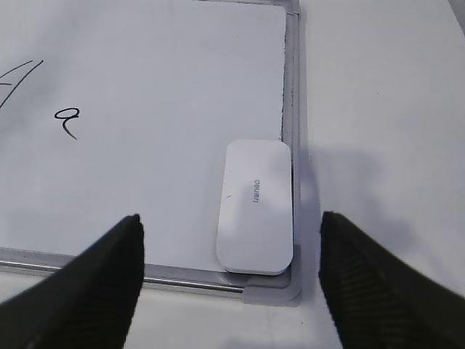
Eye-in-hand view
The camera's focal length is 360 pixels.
### the eraser, width
6.1 centimetres

### How far does the camera sit from the eraser?
30.3 centimetres

